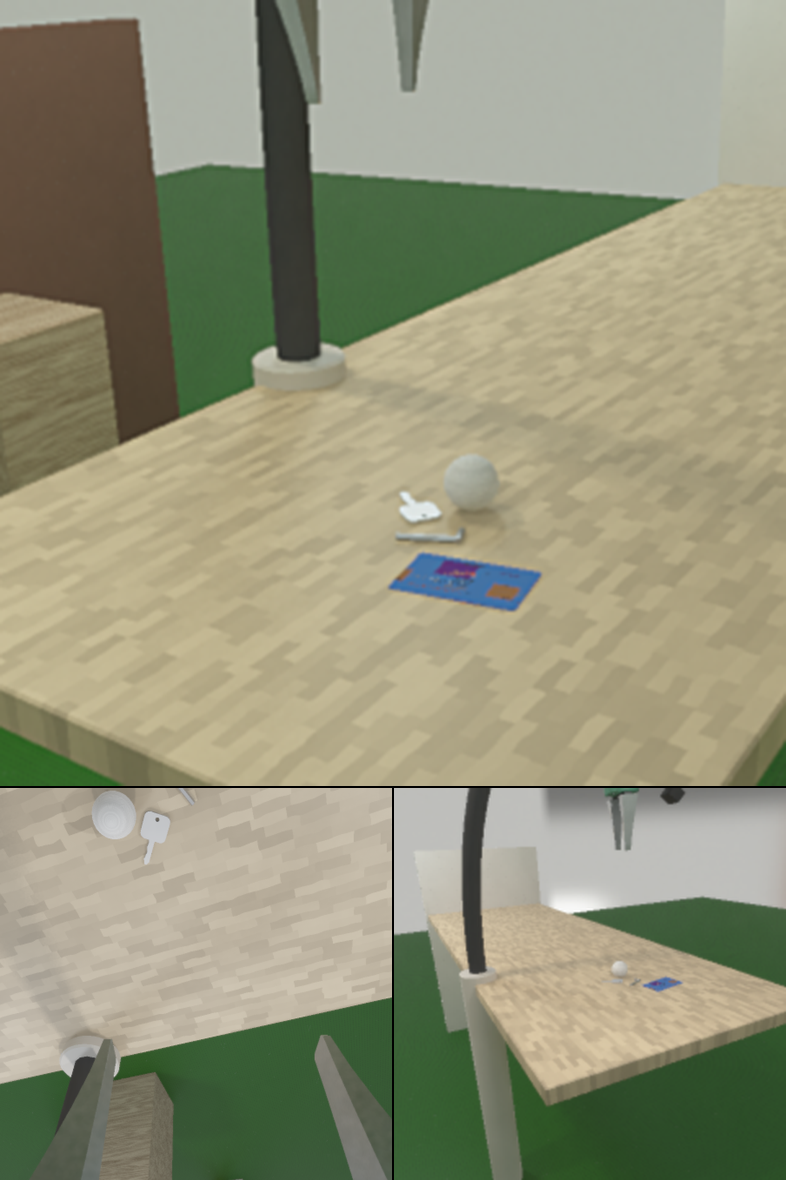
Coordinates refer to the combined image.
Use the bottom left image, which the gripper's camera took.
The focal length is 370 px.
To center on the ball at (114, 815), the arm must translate left.
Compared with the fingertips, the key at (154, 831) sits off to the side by 4 cm to the left.
